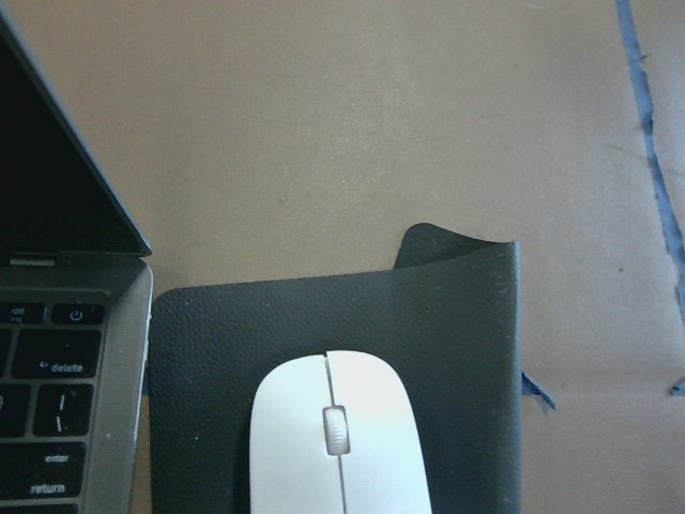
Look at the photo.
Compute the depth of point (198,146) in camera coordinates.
Roughly 215 mm.
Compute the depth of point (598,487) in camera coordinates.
Roughly 198 mm.
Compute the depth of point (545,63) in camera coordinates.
Roughly 267 mm.
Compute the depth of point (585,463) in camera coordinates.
Roughly 200 mm.
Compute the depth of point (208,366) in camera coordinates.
Roughly 185 mm.
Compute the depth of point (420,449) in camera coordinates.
Roughly 168 mm.
